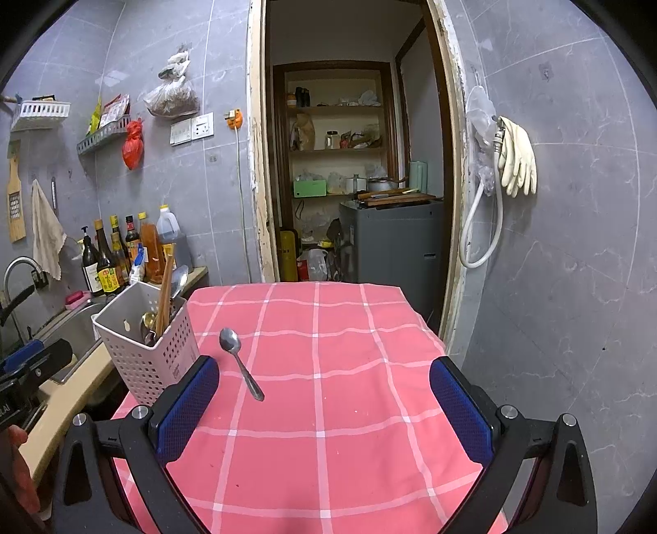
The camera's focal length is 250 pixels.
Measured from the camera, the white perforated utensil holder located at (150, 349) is 8 in away.
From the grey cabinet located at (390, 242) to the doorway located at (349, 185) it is 36 in.
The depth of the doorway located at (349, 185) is 74 in.
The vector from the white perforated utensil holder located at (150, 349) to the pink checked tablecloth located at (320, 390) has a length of 9 in.
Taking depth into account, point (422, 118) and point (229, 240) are 54 in apart.
